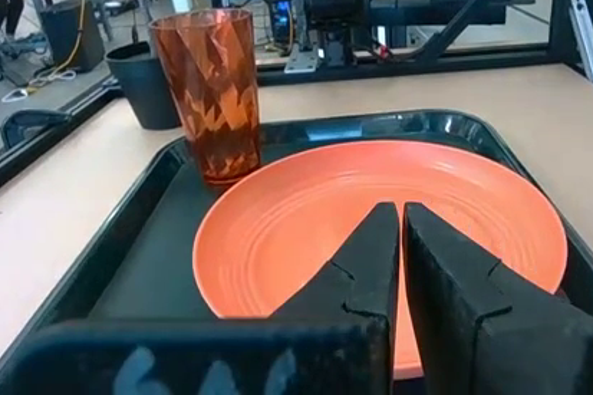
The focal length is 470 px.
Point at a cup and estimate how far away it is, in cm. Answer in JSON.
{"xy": [204, 38], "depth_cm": 40.4}
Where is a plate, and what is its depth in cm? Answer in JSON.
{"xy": [285, 217], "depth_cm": 38.0}
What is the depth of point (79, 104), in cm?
70.7
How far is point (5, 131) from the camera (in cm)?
60.6
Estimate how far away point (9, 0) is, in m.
4.634
